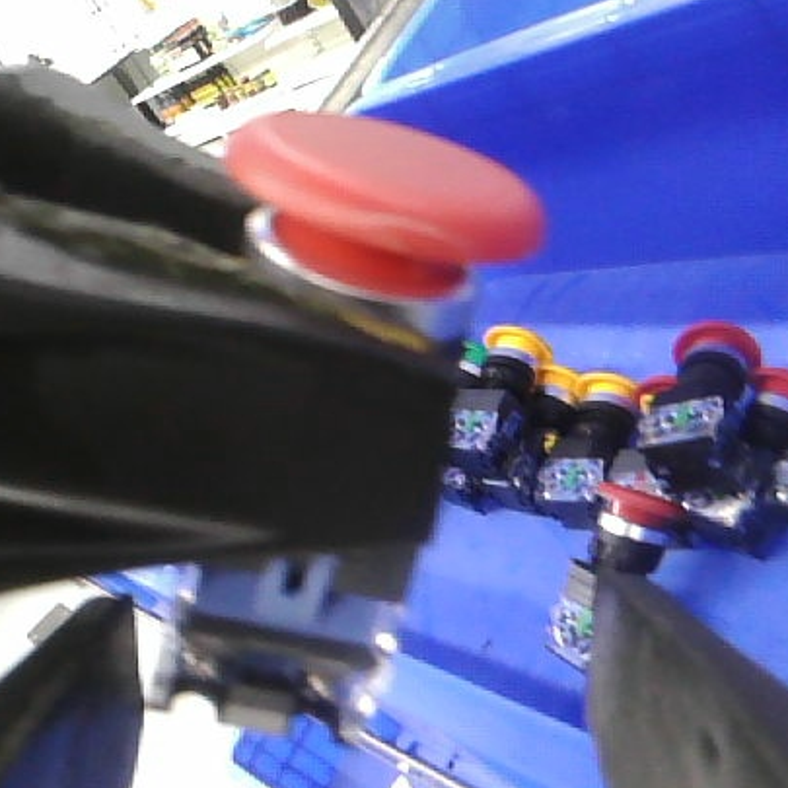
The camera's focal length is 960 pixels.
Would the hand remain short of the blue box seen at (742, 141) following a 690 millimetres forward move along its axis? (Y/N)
N
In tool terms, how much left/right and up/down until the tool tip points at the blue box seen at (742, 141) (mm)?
181 right, then 22 up
